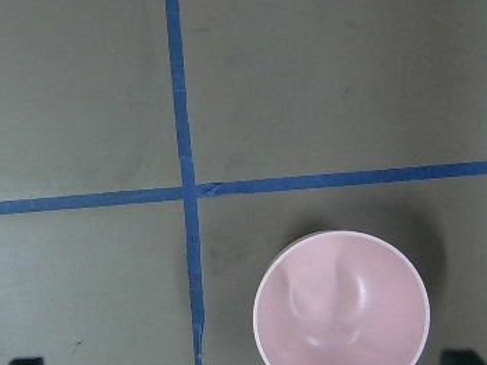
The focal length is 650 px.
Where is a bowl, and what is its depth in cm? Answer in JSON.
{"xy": [341, 308], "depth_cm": 48.5}
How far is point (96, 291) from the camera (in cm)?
48.9
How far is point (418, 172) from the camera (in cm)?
48.2
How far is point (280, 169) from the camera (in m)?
0.483
